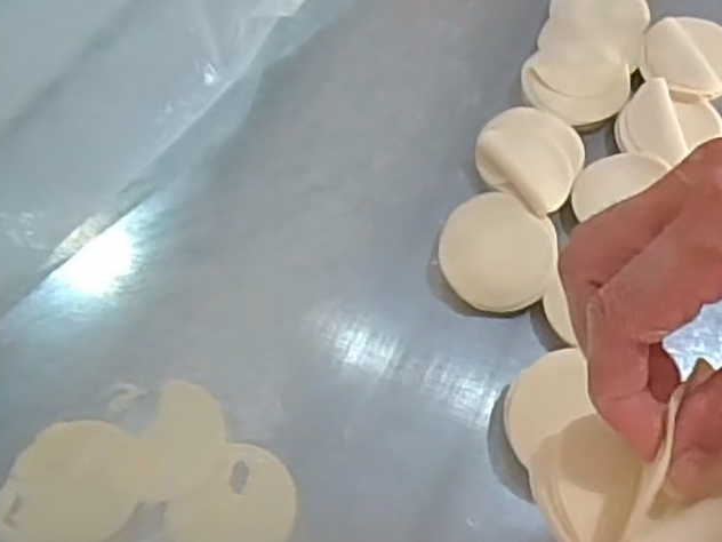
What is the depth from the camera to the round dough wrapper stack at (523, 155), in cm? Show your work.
Edges: (481, 128), (573, 182)
Real size across the line of sight ≈ 8.7 cm
Size in the image = √((573 - 481)² + (182 - 128)²) = 107 px
Focal length ≈ 840 px
Depth = focal length × real size / size in the image = 840 × 8.7 / 107 = 68.3 cm
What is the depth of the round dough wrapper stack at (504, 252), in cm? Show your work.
Edges: (496, 191), (496, 313)
Real size across the line of sight ≈ 9.3 cm
Size in the image = 313 - 191 = 122 px
Depth = focal length × real size / size in the image = 840 × 9.3 / 122 = 64.0 cm
